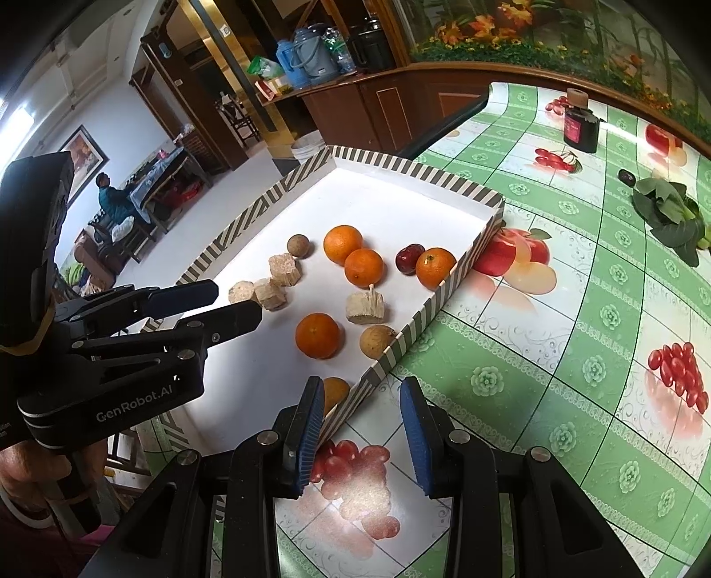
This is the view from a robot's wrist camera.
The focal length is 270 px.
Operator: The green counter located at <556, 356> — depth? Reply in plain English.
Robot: The green counter located at <556, 356> has a depth from the camera of 15.0 cm.
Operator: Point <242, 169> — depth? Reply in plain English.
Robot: Point <242, 169> has a depth from the camera of 280.8 cm.
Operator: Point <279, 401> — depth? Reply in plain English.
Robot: Point <279, 401> has a depth from the camera of 19.4 cm.
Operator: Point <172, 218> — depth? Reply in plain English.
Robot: Point <172, 218> has a depth from the camera of 290.1 cm.
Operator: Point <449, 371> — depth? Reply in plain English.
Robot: Point <449, 371> has a depth from the camera of 17.3 cm.
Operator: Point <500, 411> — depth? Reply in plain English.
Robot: Point <500, 411> has a depth from the camera of 14.8 cm.
